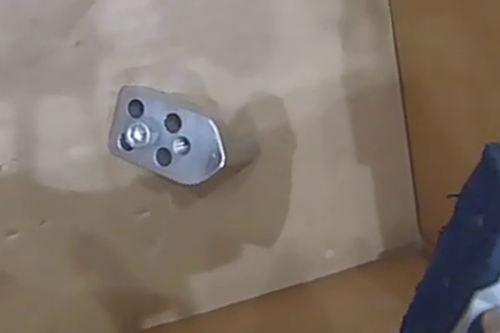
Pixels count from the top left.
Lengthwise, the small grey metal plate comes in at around 0.04 meters.
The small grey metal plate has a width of 0.03 meters.
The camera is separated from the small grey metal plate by 0.18 meters.
